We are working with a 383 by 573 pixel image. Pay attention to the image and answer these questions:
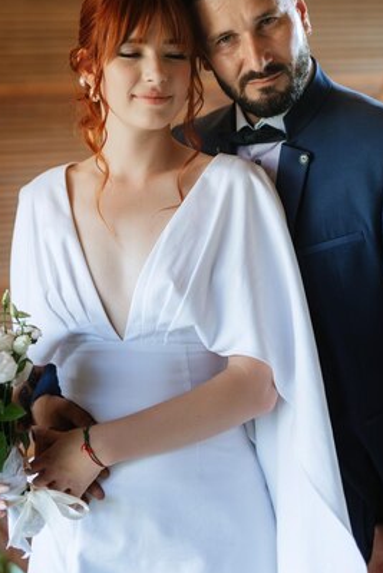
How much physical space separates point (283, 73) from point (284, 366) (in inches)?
19.6

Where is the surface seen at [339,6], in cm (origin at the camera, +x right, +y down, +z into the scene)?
(105, -199, 814)

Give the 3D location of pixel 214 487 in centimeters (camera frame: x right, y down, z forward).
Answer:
(4, 32, 181)

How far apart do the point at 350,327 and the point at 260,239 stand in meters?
0.20

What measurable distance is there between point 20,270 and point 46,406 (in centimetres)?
25

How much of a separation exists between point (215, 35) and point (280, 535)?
0.82 meters

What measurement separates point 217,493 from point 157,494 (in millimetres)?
97

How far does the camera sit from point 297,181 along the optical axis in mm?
1874

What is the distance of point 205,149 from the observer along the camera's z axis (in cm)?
209

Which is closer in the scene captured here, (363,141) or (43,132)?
(363,141)

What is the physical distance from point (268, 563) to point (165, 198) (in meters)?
0.62

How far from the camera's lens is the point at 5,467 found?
5.52 feet

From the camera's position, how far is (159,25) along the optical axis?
1.78 meters

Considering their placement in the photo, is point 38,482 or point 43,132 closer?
point 38,482

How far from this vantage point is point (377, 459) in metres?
1.87

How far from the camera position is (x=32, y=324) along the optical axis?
1924 mm

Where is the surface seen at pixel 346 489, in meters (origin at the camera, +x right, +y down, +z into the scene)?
(0.25, 0.33, 1.87)

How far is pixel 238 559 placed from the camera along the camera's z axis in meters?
1.82

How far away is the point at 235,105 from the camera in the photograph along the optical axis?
6.75 feet

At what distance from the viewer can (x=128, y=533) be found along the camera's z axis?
70.5 inches
